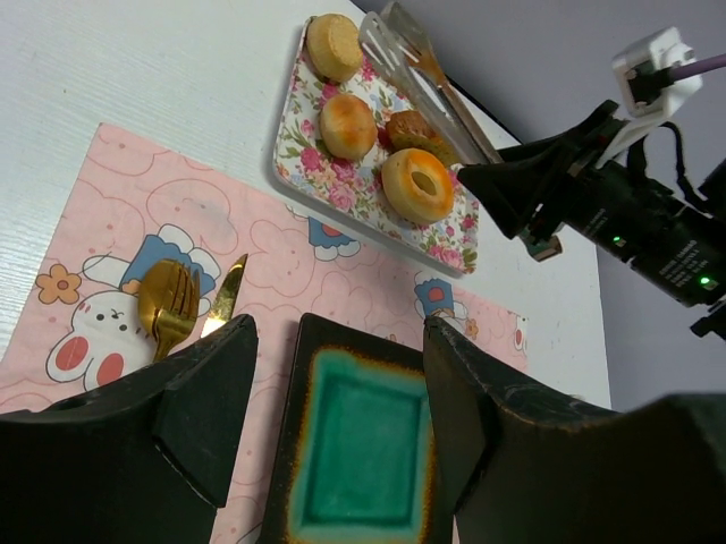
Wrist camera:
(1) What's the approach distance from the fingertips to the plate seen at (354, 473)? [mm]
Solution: 32 mm
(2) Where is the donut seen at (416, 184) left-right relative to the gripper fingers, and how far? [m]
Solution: Right by 0.075 m
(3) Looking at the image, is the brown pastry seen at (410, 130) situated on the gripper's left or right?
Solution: Right
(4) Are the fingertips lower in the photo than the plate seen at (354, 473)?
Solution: No
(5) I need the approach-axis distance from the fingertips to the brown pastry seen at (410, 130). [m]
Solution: 0.349 m
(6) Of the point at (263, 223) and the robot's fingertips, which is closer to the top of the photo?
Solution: The point at (263, 223)
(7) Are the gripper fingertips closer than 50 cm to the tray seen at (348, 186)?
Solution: Yes
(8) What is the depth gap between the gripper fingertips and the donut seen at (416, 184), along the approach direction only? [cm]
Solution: 32.4 cm
